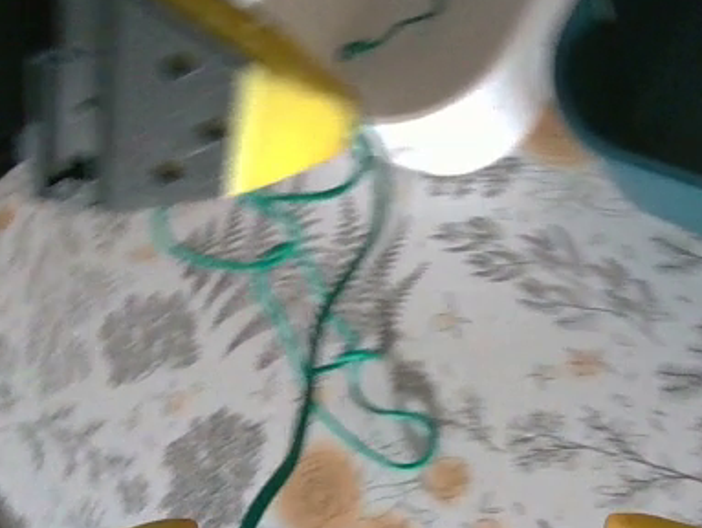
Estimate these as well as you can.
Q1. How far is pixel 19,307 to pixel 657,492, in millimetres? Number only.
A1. 379

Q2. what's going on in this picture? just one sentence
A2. a loopy green cord lies across a floral-patterned cloth, with a white round container, a teal container and a grey piece with a yellow part near the top, and two yellowish gripper tips at the bottom edge.

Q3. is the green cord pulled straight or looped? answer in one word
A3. looped

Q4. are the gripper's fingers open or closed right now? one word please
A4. open

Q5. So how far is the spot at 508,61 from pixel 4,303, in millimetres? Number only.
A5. 352

